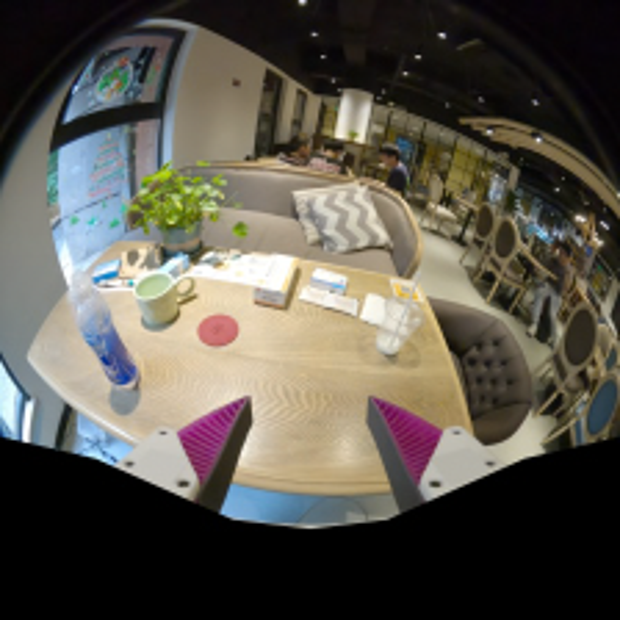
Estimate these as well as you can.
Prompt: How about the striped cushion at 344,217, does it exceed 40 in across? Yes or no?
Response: no

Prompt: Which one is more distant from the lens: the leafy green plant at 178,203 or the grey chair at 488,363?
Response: the grey chair

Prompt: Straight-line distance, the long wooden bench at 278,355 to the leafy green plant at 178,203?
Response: roughly 19.6 in

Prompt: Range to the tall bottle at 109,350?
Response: roughly 11.7 in

